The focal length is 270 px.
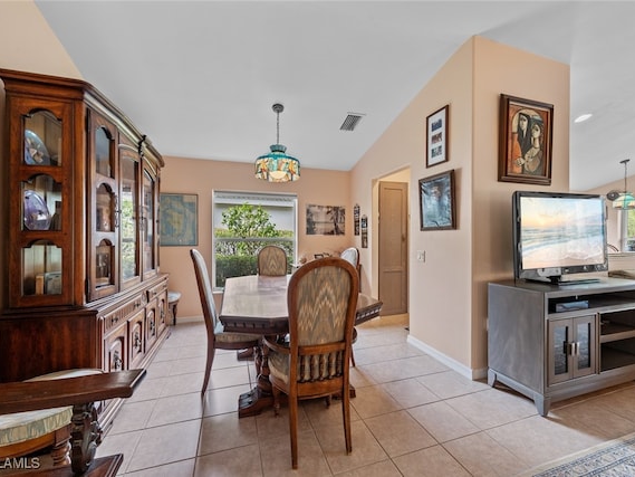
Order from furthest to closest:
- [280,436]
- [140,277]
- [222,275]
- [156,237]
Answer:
[222,275] → [156,237] → [140,277] → [280,436]

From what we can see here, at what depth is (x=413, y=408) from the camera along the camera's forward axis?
198 centimetres

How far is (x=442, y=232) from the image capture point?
8.89ft

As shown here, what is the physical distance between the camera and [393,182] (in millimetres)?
4279

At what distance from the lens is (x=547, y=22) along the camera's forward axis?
2.18 metres

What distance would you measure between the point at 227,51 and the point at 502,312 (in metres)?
3.25

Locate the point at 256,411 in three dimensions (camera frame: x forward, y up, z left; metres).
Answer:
(1.92, -1.25, 0.44)

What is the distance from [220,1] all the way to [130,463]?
3040 mm

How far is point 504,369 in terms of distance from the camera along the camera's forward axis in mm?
2150

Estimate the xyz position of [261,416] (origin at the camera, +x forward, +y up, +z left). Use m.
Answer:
(1.92, -1.28, 0.40)

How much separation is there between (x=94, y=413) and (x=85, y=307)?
0.93 meters

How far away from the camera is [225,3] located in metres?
1.97

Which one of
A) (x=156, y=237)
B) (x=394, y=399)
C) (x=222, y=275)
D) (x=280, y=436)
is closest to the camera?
(x=280, y=436)

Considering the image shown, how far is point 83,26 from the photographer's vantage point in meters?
2.03

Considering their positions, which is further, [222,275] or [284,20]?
[222,275]

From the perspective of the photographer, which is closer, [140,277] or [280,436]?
[280,436]

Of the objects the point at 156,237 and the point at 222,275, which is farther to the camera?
the point at 222,275

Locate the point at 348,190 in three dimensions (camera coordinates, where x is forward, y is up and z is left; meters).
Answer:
(4.93, 0.89, -0.59)

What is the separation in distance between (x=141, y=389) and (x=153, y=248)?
1.54 m

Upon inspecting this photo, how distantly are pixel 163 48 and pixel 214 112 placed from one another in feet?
2.89

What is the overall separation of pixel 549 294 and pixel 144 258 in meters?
3.54

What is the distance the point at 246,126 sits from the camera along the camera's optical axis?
11.3 ft

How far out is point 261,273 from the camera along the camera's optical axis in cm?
369
